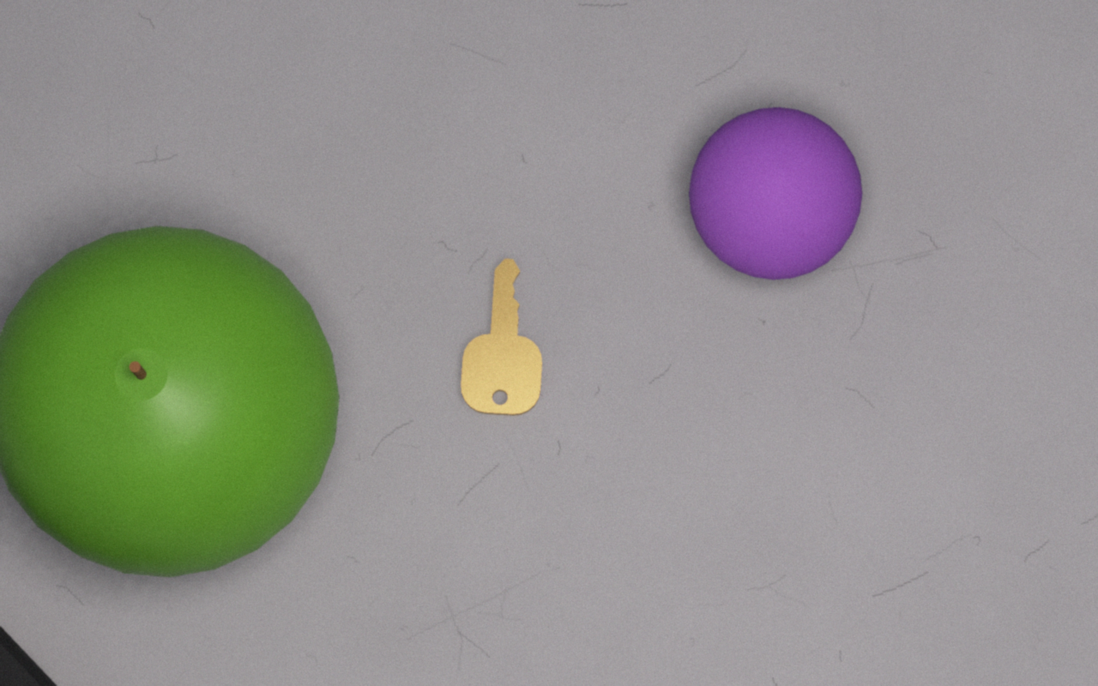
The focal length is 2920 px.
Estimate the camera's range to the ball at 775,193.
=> The distance between the camera and the ball at 775,193 comes out to 70.2 cm.
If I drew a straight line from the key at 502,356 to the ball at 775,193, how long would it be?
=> The real-world distance between the key at 502,356 and the ball at 775,193 is approximately 8.4 cm.
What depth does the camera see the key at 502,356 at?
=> In this image, the depth of the key at 502,356 is roughly 73.5 cm.
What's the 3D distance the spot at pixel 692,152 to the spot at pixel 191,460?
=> The vector from the spot at pixel 692,152 to the spot at pixel 191,460 has a length of 16.5 cm.
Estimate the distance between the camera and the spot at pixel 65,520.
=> Measured from the camera, the spot at pixel 65,520 is 67.3 cm away.
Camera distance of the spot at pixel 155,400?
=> The z-distance from the camera to the spot at pixel 155,400 is 65.8 cm.
